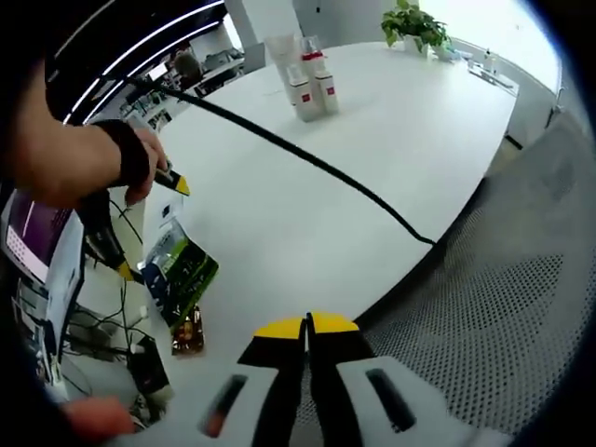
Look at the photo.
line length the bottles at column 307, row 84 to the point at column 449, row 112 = 0.319 m.
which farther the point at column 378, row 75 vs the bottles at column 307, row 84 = The point at column 378, row 75.
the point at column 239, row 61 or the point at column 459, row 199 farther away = The point at column 239, row 61.
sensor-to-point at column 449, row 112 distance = 0.290 m.
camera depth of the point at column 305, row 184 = 0.261 m.
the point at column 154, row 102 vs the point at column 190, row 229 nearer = The point at column 190, row 229.
